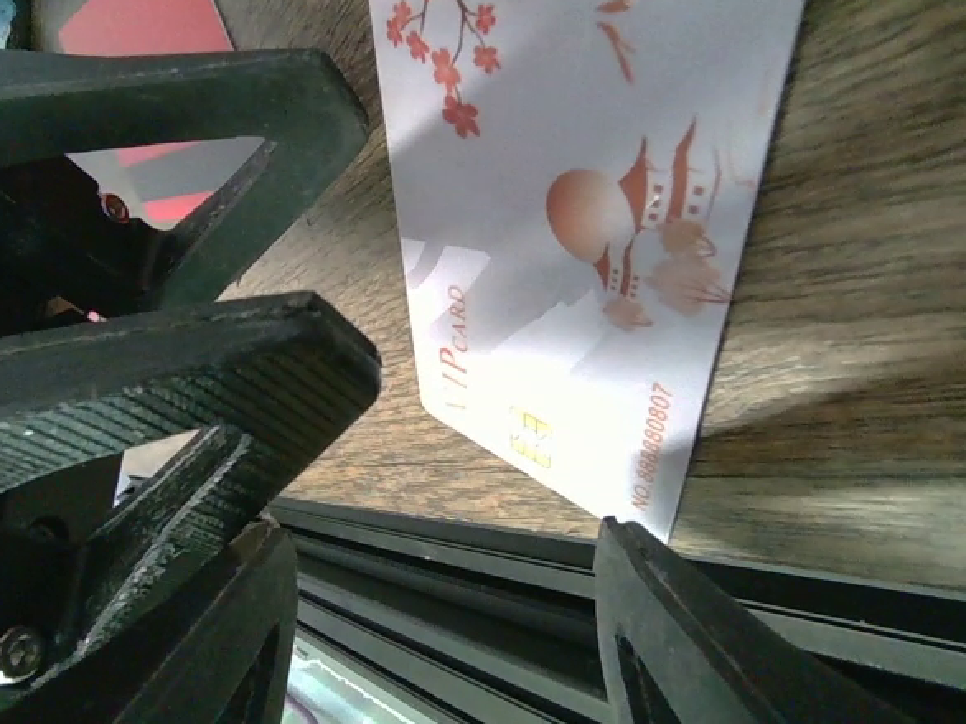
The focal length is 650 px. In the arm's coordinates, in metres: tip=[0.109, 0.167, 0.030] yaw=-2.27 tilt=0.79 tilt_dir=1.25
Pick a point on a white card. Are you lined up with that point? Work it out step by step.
White card: at (579, 93)
Going straight down, the gripper lands at: (550, 459)
Gap right in the picture: about -0.003 m
Gap up in the picture: about 0.061 m
Picture right, in the arm's axes = (cos(yaw), sin(yaw)) = (cos(-2.27), sin(-2.27)) = (-0.644, -0.765)
Picture up, in the arm's axes = (-sin(yaw), cos(yaw)) = (0.765, -0.644)
Move = gap right * picture right + gap up * picture up = -0.003 * (-0.644, -0.765) + 0.061 * (0.765, -0.644) = (0.049, -0.037) m
Target = tip + move = (0.109, 0.167) + (0.049, -0.037) = (0.158, 0.130) m
Length of the move = sqrt(0.049^2 + (-0.037)^2) = 0.061 m
Lined up (within 0.02 m)? 0.061 >= 0.02, so no
